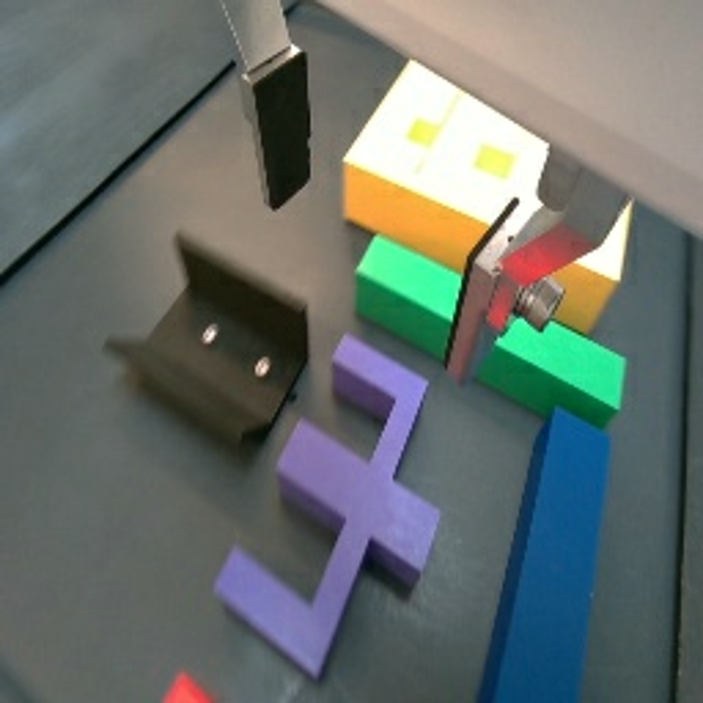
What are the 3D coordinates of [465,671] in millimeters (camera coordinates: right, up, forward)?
(71, -140, 248)

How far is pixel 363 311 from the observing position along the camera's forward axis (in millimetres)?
362

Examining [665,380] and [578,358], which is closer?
[578,358]

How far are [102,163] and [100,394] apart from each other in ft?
0.68

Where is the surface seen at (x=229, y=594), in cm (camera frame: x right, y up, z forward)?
(-6.3, -10.1, 23.5)

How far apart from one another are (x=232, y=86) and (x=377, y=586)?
0.47m

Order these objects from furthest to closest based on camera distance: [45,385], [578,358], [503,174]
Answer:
1. [503,174]
2. [45,385]
3. [578,358]

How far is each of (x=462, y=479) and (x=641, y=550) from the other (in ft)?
0.39

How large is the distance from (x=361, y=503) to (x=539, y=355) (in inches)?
6.01

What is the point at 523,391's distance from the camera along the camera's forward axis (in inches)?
12.64

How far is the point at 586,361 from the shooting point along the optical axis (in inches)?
11.98

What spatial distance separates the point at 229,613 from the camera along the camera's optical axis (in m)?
0.26

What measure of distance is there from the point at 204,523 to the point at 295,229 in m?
0.22

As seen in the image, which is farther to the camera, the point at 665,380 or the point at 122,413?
the point at 665,380

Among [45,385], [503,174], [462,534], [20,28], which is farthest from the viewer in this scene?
[20,28]

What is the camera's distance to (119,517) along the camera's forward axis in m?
0.28

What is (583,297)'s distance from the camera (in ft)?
1.10

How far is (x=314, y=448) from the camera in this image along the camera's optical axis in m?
0.28

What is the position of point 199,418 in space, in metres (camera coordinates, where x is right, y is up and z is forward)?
(-0.108, -0.038, 0.318)

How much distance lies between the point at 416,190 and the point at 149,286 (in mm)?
239

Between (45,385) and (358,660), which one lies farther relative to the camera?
(45,385)

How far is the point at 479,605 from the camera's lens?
10.40 inches

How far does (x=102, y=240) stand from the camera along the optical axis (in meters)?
0.40
